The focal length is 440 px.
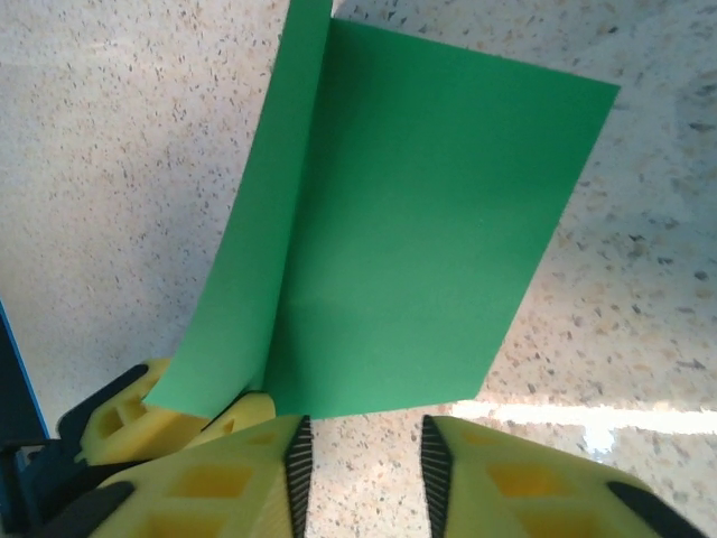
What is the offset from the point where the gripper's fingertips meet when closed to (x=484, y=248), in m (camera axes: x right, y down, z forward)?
(0.036, -0.042, 0.039)

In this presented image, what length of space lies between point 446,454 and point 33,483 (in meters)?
0.173

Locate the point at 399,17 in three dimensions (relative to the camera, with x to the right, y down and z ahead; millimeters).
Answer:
(12, -78, 132)

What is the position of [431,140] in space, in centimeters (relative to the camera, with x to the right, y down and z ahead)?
(2.2, -4.0, 13.3)

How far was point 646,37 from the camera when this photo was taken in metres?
0.097

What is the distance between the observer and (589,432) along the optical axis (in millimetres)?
127

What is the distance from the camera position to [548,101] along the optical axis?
112 mm

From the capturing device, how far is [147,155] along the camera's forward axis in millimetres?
245

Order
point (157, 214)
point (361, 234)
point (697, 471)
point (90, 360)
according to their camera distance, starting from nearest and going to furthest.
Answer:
point (697, 471), point (361, 234), point (157, 214), point (90, 360)

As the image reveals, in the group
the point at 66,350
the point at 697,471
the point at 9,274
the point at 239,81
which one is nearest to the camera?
the point at 697,471

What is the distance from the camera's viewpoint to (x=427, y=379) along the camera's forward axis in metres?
0.158

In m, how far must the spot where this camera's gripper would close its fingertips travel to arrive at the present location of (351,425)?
0.104

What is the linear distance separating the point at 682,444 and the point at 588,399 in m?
0.023

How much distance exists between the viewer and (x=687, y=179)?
9.9 cm

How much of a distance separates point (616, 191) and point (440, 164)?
0.159 feet

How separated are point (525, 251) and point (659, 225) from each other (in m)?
0.033

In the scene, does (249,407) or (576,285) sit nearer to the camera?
(576,285)

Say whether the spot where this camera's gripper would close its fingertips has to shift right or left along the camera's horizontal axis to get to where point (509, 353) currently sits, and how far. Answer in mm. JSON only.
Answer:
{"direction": "right", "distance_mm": 45}

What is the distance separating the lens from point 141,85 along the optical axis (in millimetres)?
231

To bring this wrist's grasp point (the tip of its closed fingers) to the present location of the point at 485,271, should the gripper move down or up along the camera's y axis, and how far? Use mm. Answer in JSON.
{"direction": "up", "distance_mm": 35}

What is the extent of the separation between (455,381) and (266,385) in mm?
92

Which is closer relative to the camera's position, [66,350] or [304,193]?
[304,193]

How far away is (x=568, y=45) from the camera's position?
4.19 inches

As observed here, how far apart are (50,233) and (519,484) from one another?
1.434 feet

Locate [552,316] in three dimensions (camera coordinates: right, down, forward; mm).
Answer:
(55, 12, 125)

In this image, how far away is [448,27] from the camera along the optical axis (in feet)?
0.406
